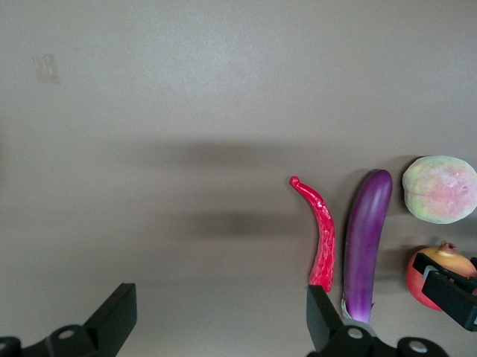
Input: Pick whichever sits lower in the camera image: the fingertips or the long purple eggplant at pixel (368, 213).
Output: The fingertips.
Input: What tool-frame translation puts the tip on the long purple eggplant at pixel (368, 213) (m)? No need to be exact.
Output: Right: 0.16m / up: 0.01m / forward: 0.17m.
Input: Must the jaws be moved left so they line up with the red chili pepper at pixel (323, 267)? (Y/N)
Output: N.
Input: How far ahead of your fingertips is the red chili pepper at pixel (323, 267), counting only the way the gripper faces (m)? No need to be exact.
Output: 0.19m.
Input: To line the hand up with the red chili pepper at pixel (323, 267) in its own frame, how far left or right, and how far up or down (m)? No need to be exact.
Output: Right: 0.11m / down: 0.06m.
